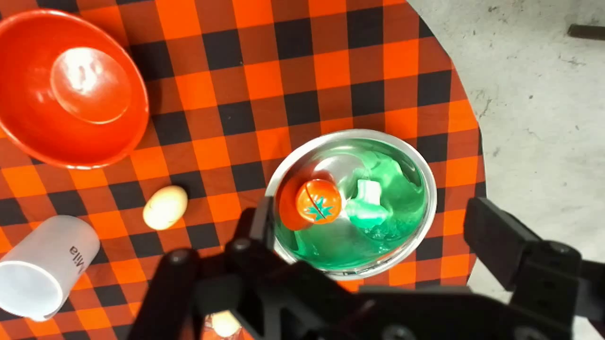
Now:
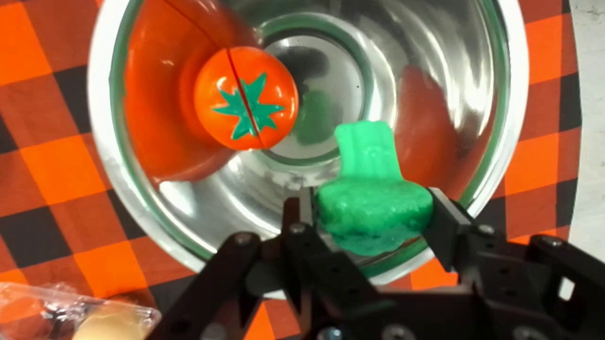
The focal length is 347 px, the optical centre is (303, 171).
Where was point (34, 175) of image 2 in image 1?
[212, 208]
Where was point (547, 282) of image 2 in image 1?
on the gripper
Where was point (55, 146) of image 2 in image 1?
[224, 196]
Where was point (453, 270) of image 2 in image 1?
on the gripper
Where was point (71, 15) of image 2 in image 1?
[245, 143]
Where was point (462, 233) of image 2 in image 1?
on the gripper
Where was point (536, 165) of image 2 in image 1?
[460, 222]
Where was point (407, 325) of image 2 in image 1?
on the gripper
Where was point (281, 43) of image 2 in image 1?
[339, 160]
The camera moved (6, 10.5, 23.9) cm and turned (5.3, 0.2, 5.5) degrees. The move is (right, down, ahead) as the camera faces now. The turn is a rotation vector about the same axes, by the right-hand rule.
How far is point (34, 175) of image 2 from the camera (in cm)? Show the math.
In image 1: (212, 208)
Lens distortion: small
Without the rotation = (212, 208) rotated by (-5.3, -0.2, -5.5) degrees = (215, 250)
Parallax in x = 215 − 34 = 181 px
Pixels from centre = 215 − 303 = -88 px
Depth = (focal length × move right − pixels from centre × move ahead) / parallax = (347 × 6 − (-88) × 23.9) / 181 = (2082 − (-2103.2)) / 181 = 4185.2 / 181 = 23.1 cm
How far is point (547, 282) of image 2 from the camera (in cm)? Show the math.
In image 1: it moves with the camera, so can't triangulate
Depth by eye ≈ 11.5 cm
